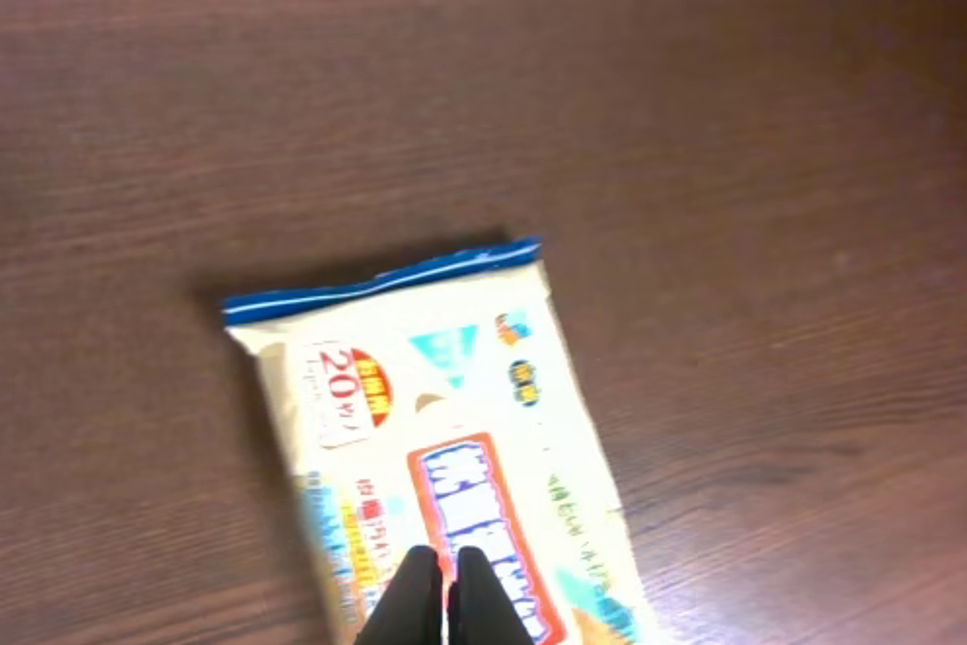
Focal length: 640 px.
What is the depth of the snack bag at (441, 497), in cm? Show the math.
Physical size ≈ 12.4 cm
Edge pixels: (310, 539), (599, 449)
Size in pixels = sqrt((599 - 310)^2 + (539 - 449)^2) = 303 px
Depth = focal length * physical size / size in pixels = 640 * 12.4 / 303 = 26.2 cm
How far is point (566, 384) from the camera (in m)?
0.273
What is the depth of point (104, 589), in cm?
23.0
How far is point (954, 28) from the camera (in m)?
0.442
